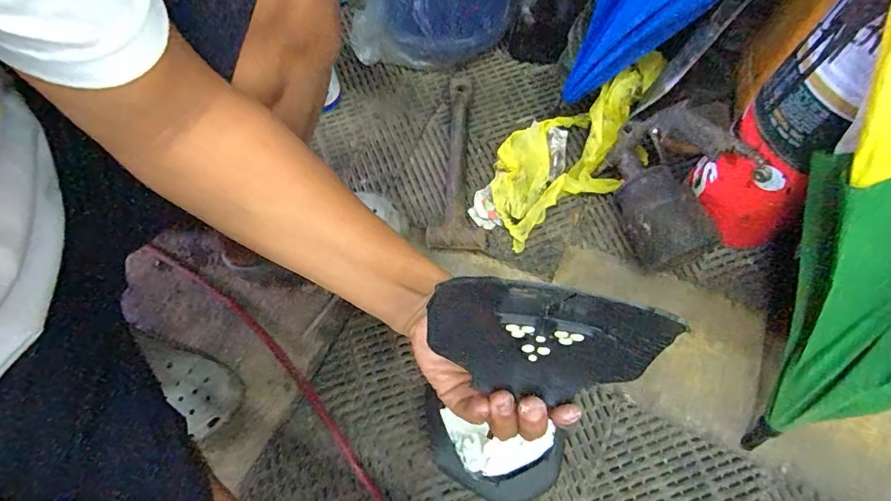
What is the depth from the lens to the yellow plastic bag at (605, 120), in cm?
73.8
